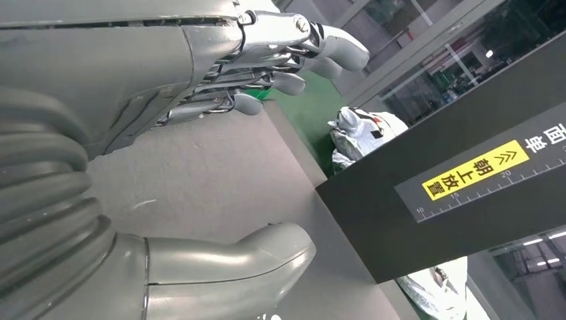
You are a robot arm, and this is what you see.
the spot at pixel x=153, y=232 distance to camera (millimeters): 206
